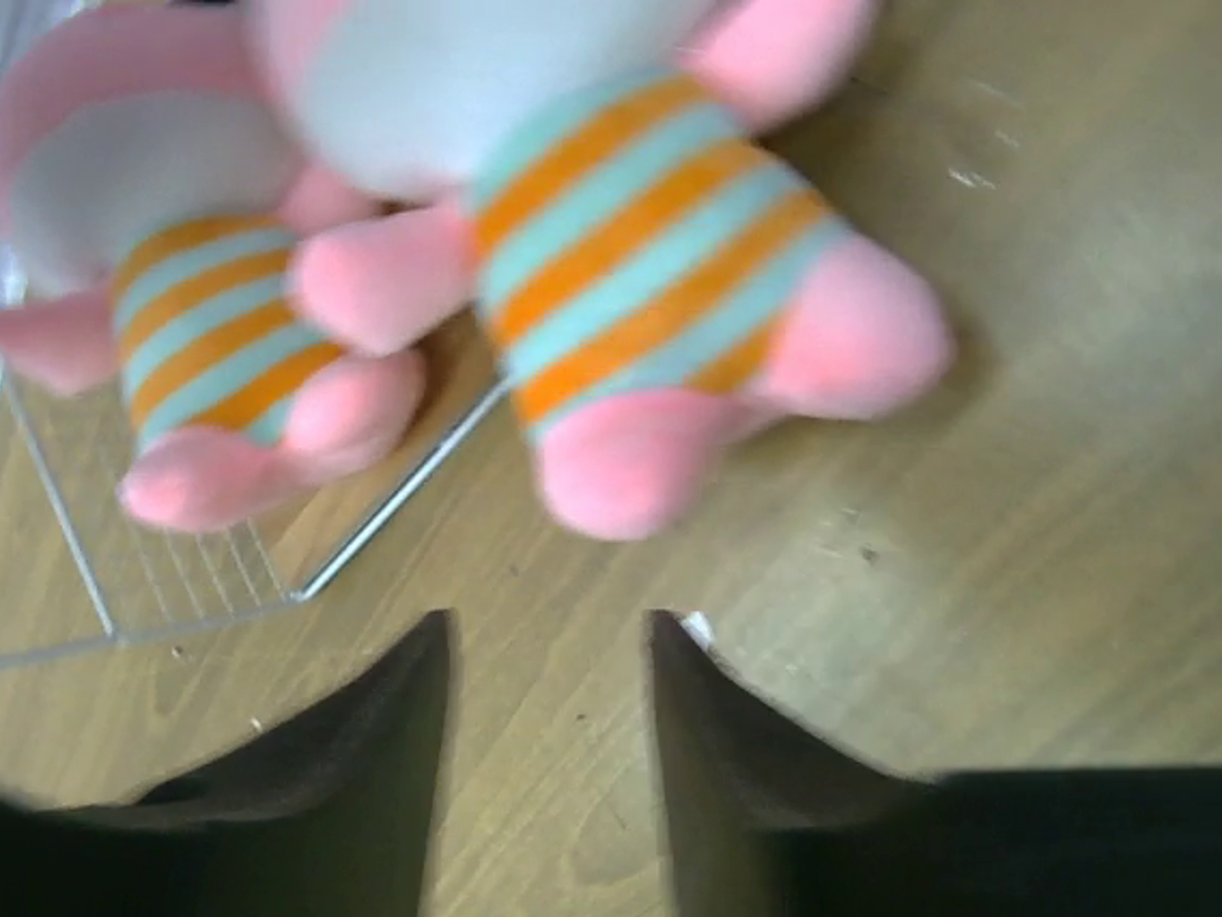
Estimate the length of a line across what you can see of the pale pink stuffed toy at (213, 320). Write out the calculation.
True size: about 15.7 cm
Opposite edges: (28, 51), (323, 480)
Size in the image = sqrt((323 - 28)^2 + (480 - 51)^2) = 521 px
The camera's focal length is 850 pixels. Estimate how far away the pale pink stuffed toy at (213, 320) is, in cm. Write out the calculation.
Distance from the camera = focal length * true size / size in the image = 850 * 15.7 / 521 = 25.6 cm
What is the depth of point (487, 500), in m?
0.300
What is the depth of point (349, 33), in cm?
17.9
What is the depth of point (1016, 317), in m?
0.199
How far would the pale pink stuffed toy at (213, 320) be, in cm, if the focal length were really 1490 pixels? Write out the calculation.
Distance from the camera = focal length * true size / size in the image = 1490 * 15.7 / 521 = 44.9 cm
